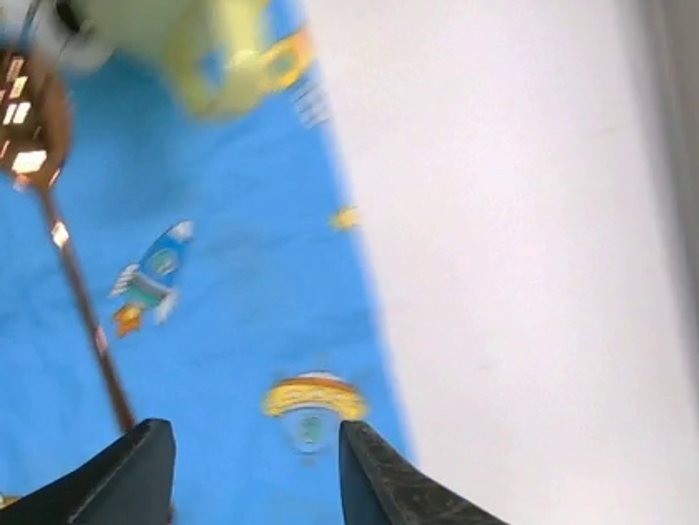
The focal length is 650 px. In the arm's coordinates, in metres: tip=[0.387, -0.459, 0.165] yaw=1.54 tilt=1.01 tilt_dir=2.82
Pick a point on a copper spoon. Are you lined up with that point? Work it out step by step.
Copper spoon: pixel (15, 102)
Going straight down, the gripper lands at: (123, 415)
Gap right in the picture: about -0.047 m
Gap up in the picture: about 0.128 m
Picture right, in the arm's axes = (cos(yaw), sin(yaw)) = (cos(1.54), sin(1.54)) = (0.031, 1.000)
Picture up, in the arm's axes = (-sin(yaw), cos(yaw)) = (-1.000, 0.031)
Move = gap right * picture right + gap up * picture up = -0.047 * (0.031, 1.000) + 0.128 * (-1.000, 0.031) = (-0.129, -0.043) m
Target = tip + move = (0.387, -0.459) + (-0.129, -0.043) = (0.258, -0.502) m
Distance to move = sqrt((-0.129)^2 + (-0.043)^2) = 0.136 m
Lined up (within 0.02 m)? 0.136 >= 0.02, so no
